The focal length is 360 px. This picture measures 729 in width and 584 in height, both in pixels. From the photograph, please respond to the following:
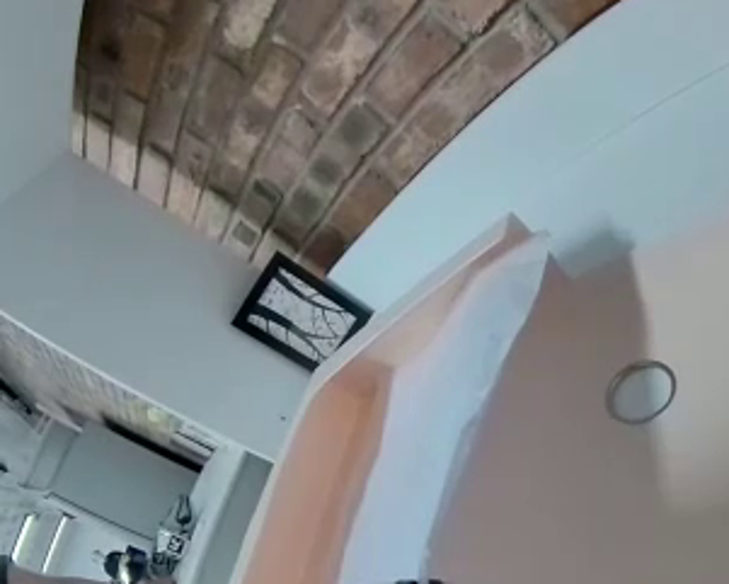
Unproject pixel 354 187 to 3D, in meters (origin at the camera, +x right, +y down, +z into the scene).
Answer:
(-0.014, -0.137, 0.508)

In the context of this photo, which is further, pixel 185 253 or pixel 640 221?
pixel 185 253

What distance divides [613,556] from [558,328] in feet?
0.403

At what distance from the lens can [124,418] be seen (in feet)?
6.219

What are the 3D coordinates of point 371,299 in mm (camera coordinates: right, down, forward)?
(10, 9, 515)

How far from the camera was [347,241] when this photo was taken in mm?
574

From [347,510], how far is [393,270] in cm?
30.1

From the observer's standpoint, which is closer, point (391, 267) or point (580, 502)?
point (580, 502)

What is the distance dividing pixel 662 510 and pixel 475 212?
328 mm

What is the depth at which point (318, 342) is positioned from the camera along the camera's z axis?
1.697 feet

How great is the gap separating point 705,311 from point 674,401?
0.043 metres

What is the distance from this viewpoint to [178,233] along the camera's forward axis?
528mm

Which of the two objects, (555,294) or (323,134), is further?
(323,134)

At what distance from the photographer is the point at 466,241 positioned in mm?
397

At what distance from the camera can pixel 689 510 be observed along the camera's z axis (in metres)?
0.074

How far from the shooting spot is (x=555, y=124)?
0.291 meters

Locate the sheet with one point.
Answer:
(444,405)

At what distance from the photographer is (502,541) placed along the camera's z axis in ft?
0.406
